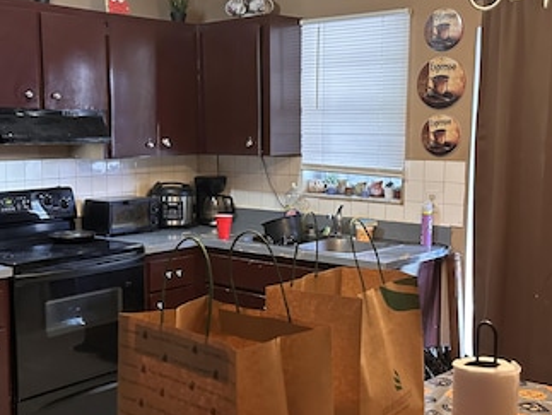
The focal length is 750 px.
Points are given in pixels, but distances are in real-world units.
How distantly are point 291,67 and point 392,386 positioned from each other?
3.24m

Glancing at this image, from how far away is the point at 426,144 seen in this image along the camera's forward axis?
3.92 metres

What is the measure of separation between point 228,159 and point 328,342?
375cm

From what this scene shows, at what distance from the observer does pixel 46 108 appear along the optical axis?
3.69 metres

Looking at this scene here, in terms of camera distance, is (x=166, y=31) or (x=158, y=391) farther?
(x=166, y=31)

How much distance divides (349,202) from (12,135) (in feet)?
6.07

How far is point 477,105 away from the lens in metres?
3.72

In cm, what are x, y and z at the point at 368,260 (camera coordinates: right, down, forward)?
(42, 25, 349)

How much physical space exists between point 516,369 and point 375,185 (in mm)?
3081

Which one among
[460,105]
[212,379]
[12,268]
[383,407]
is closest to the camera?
[212,379]

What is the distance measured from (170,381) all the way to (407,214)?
3.12m

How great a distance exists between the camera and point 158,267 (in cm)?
382

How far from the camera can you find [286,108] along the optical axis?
4.32m

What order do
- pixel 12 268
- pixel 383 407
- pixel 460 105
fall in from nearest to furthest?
pixel 383 407
pixel 12 268
pixel 460 105

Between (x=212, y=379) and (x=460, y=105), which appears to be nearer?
(x=212, y=379)

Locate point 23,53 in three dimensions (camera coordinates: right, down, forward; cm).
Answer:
(-122, -74, 356)

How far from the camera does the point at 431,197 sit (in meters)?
3.93

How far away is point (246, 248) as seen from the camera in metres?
3.90

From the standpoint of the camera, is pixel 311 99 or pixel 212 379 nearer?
pixel 212 379

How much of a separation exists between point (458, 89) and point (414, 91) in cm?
25

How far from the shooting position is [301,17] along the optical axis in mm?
4314

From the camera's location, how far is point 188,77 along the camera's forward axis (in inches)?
172

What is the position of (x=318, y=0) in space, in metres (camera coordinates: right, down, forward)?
(0.24, -1.16, 4.24)
